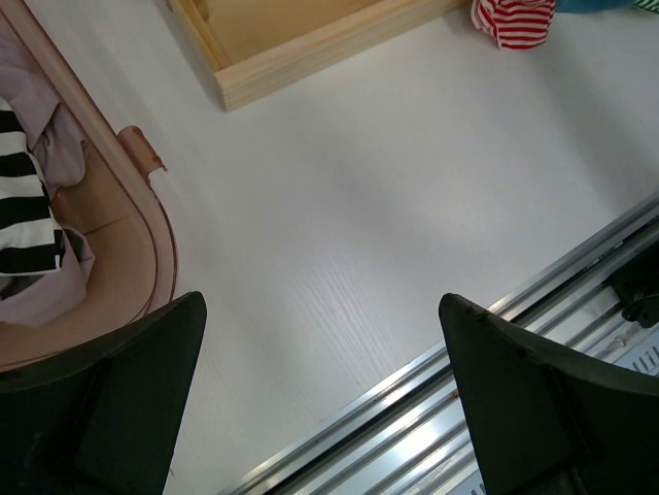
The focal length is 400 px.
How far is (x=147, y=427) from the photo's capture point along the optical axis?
102 millimetres

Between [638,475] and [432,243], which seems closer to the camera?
[638,475]

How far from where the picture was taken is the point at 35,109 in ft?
1.037

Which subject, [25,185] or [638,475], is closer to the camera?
[638,475]

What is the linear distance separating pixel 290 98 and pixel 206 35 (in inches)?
3.89

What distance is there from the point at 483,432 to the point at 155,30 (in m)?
0.460

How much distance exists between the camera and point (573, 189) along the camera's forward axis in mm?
460

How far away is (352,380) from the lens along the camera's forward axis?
1.288 ft

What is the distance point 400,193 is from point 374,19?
0.174m

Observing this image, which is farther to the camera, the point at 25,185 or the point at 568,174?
the point at 568,174

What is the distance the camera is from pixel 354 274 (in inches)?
15.98

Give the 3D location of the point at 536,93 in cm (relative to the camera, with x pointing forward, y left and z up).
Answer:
(46.9, -24.3, 18.6)

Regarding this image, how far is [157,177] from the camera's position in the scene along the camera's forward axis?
1.272 feet

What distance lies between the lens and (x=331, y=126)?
42.3 centimetres

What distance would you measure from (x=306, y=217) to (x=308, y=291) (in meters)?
0.074

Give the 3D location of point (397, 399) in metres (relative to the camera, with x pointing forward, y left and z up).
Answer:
(0.399, -0.067, -0.148)

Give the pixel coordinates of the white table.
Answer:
(340, 226)

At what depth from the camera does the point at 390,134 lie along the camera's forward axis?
432 millimetres
